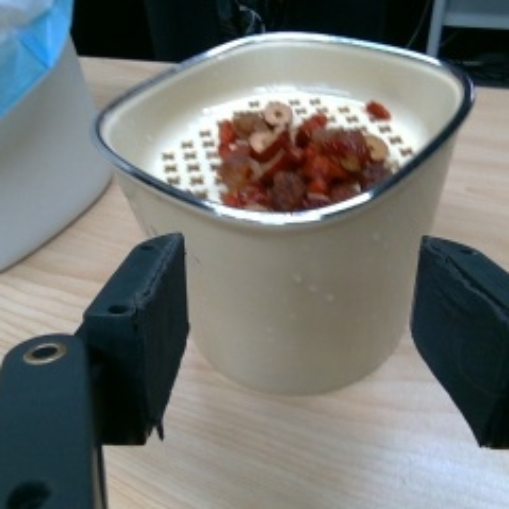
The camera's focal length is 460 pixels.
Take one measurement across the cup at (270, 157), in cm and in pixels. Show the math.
True size ≈ 18.5 cm
Edges: (211, 364), (307, 34)
Size in pixels = √((307 - 211)² + (364 - 34)²) = 344 px
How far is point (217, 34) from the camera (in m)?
1.574
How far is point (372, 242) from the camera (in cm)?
16.2
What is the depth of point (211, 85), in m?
0.250
